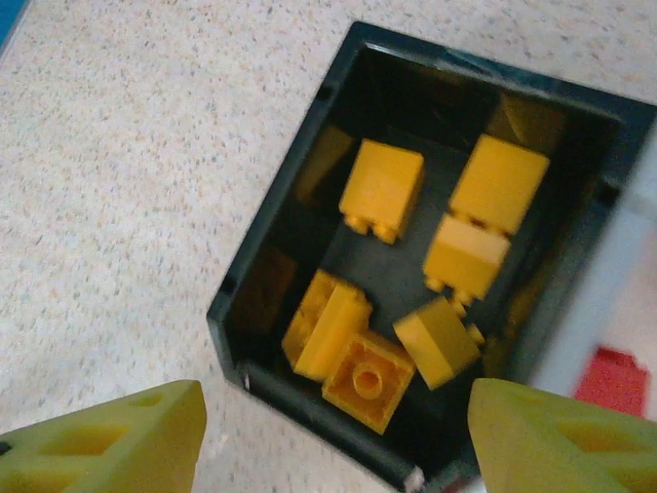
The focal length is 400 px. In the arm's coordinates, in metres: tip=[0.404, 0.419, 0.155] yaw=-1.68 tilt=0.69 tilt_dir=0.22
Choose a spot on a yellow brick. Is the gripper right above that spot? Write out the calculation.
Yellow brick: pixel (368, 380)
Where the gripper would land: (388, 364)
Gap right in the picture ≈ -0.010 m
Gap up in the picture ≈ -0.008 m
Picture right, in the arm's axes = (cos(yaw), sin(yaw)) = (cos(-1.68), sin(-1.68)) = (-0.109, -0.994)
Picture up, in the arm's axes = (-sin(yaw), cos(yaw)) = (0.994, -0.109)
Move = gap right × picture right + gap up × picture up = -0.010 × (-0.109, -0.994) + (-0.008) × (0.994, -0.109) = (-0.007, 0.011) m
Goal = tip + move = (0.404, 0.419) + (-0.007, 0.011) = (0.397, 0.430) m
Length of the move = √((-0.007)² + 0.011²) = 0.013 m
Lined up (within 0.02 m)? 0.013 < 0.02, so yes
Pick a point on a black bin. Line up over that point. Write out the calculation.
Black bin: pixel (397, 89)
Where the gripper would land: (388, 364)
Gap right in the picture ≈ 0.011 m
Gap up in the picture ≈ 0.124 m
Picture right, in the arm's axes = (cos(yaw), sin(yaw)) = (cos(-1.68), sin(-1.68)) = (-0.109, -0.994)
Picture up, in the arm's axes = (-sin(yaw), cos(yaw)) = (0.994, -0.109)
Move = gap right × picture right + gap up × picture up = 0.011 × (-0.109, -0.994) + 0.124 × (0.994, -0.109) = (0.122, -0.024) m
Goal = tip + move = (0.404, 0.419) + (0.122, -0.024) = (0.526, 0.395) m
Length of the move = √(0.122² + (-0.024)²) = 0.124 m
Already lined up (within 0.02 m)? 0.124 ≥ 0.02, so no
